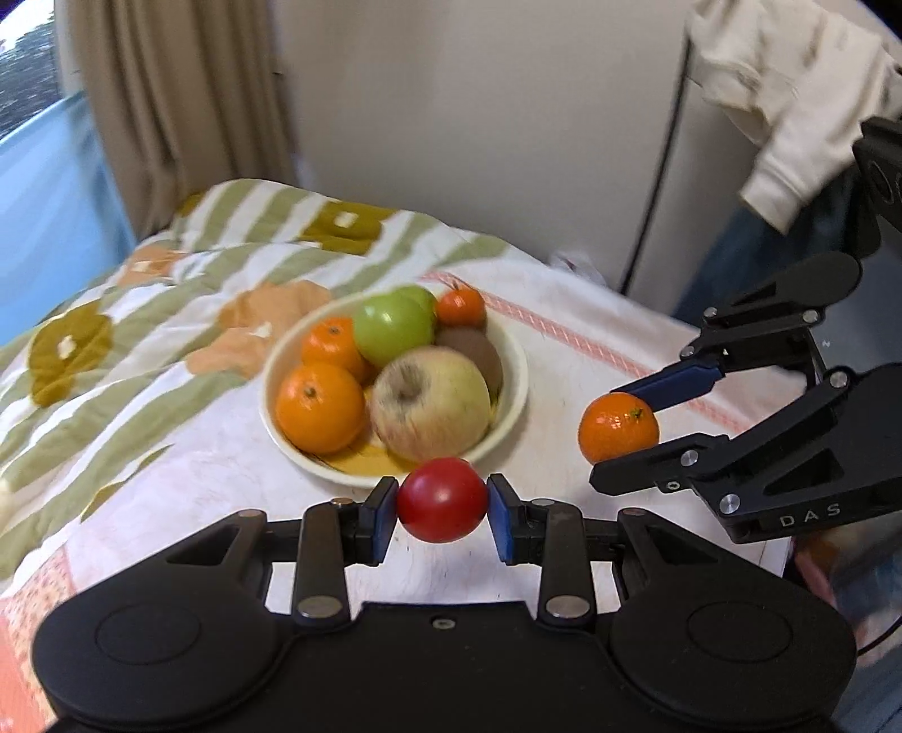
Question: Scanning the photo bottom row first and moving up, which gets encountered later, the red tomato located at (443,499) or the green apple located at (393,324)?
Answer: the green apple

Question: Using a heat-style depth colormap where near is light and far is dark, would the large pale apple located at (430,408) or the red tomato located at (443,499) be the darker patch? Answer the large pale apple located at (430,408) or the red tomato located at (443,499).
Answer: the large pale apple

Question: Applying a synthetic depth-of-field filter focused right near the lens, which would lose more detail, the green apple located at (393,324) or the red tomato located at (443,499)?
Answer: the green apple

